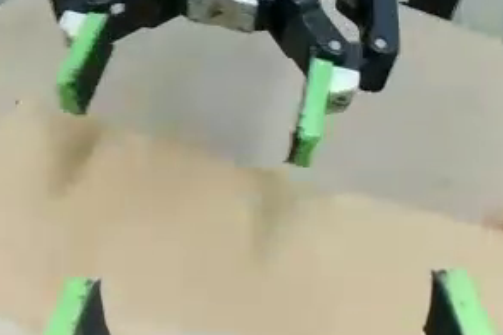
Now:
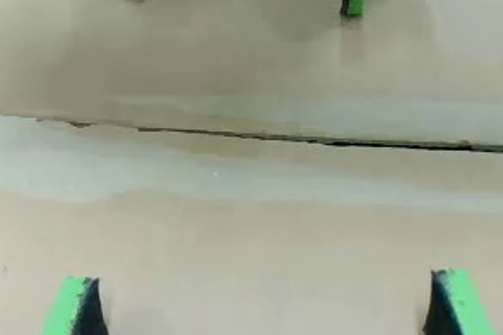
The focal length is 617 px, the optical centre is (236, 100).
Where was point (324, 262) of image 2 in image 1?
out of view
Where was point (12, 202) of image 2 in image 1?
out of view
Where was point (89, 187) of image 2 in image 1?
out of view
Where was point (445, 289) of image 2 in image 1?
on the gripper
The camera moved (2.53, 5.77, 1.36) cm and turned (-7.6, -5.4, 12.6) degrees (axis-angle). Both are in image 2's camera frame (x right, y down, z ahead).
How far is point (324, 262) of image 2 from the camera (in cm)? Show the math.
Same point in image 1: out of view, so can't triangulate
Depth ≈ 15.7 cm
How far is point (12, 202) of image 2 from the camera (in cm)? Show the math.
Same point in image 1: out of view, so can't triangulate
Depth ≈ 16.9 cm
